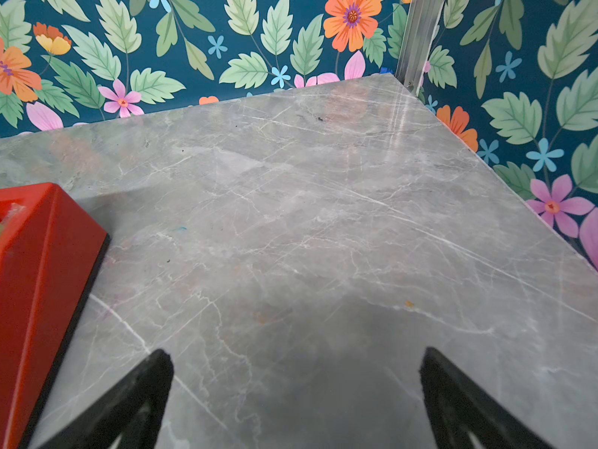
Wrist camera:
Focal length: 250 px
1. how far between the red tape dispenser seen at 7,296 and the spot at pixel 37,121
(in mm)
373 millimetres
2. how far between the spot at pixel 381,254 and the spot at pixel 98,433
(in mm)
189 millimetres
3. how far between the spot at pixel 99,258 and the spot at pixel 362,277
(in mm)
226 millimetres
